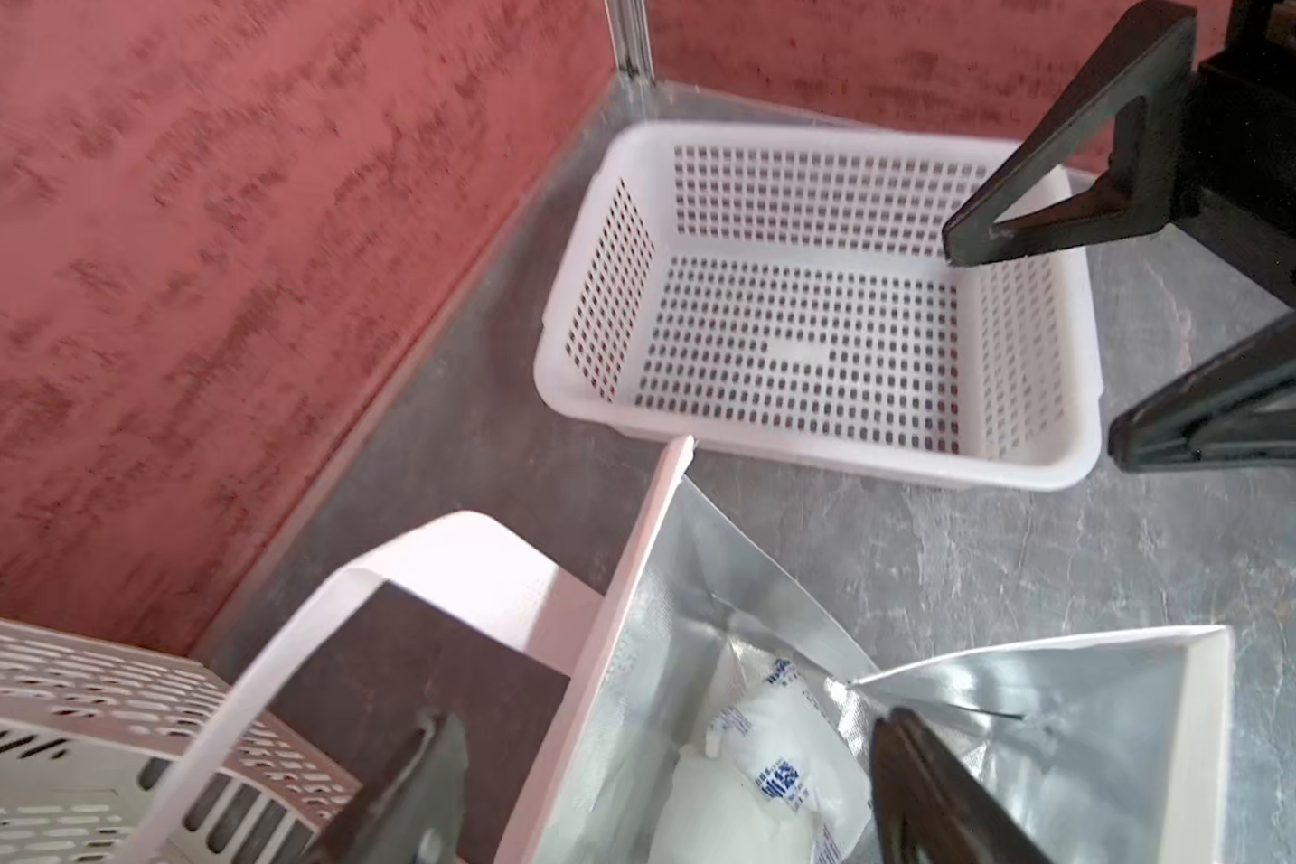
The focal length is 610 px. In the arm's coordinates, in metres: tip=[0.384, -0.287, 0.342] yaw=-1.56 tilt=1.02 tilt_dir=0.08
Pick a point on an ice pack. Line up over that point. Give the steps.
Ice pack: pixel (746, 807)
Where the gripper would land: (730, 774)
Offset right in the picture ≈ 0.008 m
Offset up in the picture ≈ -0.015 m
Picture right, in the arm's axes = (cos(yaw), sin(yaw)) = (cos(-1.56), sin(-1.56)) = (0.011, -1.000)
Picture up, in the arm's axes = (-sin(yaw), cos(yaw)) = (1.000, 0.011)
Move = offset right · picture right + offset up · picture up = 0.008 · (0.011, -1.000) + (-0.015) · (1.000, 0.011) = (-0.015, -0.008) m
Goal = tip + move = (0.384, -0.287) + (-0.015, -0.008) = (0.369, -0.295) m
Length of the move = √((-0.015)² + (-0.008)²) = 0.017 m
Lined up before the move (within 0.02 m)? 0.017 < 0.02, so yes
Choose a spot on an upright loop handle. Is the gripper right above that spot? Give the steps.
Upright loop handle: pixel (464, 553)
Where the gripper would land: (730, 774)
Offset right in the picture ≈ -0.057 m
Offset up in the picture ≈ 0.042 m
Picture right, in the arm's axes = (cos(yaw), sin(yaw)) = (cos(-1.56), sin(-1.56)) = (0.011, -1.000)
Picture up, in the arm's axes = (-sin(yaw), cos(yaw)) = (1.000, 0.011)
Move = offset right · picture right + offset up · picture up = -0.057 · (0.011, -1.000) + 0.042 · (1.000, 0.011) = (0.041, 0.057) m
Goal = tip + move = (0.384, -0.287) + (0.041, 0.057) = (0.425, -0.230) m
Length of the move = √(0.041² + 0.057²) = 0.070 m
Lined up (within 0.02 m)? 0.070 ≥ 0.02, so no
